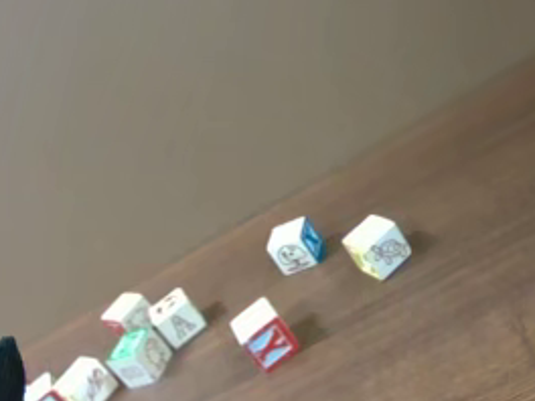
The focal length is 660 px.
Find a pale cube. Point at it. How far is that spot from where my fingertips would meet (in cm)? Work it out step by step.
Where the fingertips would meet: at (338, 381), depth ≈ 9.5 cm
Pale cube: at (294, 246), depth ≈ 51.0 cm
Forward = object depth − fingertip depth = 51.0 − 9.5 = 41.5 cm
Right of the fingertips ≈ -3.5 cm
Down from the fingertips ≈ 4.7 cm
Distance = √(forward² + right² + down²) = √(41.5² + (-3.5)² + 4.7²) = 41.9 cm
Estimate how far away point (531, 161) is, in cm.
48.6
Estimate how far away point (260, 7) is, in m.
0.59
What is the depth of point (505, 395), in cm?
32.0
